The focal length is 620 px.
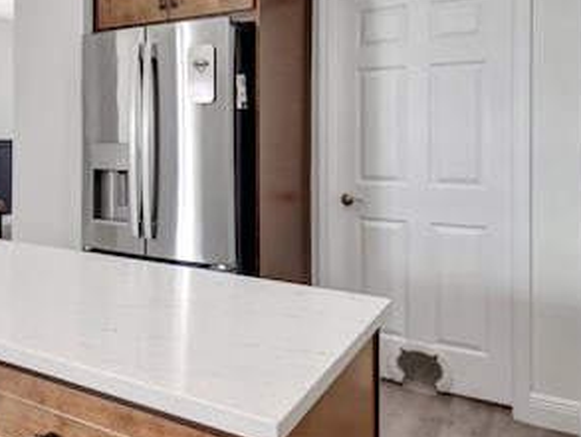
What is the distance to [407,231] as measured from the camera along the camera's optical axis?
3161 mm

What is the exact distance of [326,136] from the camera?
317 centimetres

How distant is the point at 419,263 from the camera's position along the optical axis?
3167mm

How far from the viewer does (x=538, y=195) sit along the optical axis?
285cm

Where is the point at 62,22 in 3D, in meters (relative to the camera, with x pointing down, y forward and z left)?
(-0.96, 2.79, 1.11)

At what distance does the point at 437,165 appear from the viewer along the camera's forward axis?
3064 millimetres

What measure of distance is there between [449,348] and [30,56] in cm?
243

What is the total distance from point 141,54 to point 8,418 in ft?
6.46

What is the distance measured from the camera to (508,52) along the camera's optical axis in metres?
2.86

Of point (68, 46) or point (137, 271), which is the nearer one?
point (137, 271)

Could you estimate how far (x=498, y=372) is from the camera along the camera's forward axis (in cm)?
310

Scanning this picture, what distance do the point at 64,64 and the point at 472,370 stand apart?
93.8 inches

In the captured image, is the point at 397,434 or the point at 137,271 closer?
the point at 137,271

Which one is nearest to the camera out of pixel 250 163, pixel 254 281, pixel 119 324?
pixel 119 324

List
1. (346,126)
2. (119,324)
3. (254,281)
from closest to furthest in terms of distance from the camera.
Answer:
(119,324), (254,281), (346,126)

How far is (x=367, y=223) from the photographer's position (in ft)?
10.6

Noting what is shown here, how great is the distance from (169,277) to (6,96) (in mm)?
7276

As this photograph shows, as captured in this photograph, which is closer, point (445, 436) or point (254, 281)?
point (254, 281)

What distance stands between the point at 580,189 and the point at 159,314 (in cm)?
215

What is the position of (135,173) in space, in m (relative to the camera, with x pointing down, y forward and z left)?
(-0.20, 2.65, 0.69)

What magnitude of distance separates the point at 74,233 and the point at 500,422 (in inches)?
80.7

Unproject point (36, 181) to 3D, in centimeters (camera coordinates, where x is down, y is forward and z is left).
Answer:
(-17, 288, 125)

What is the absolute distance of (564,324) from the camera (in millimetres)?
2875
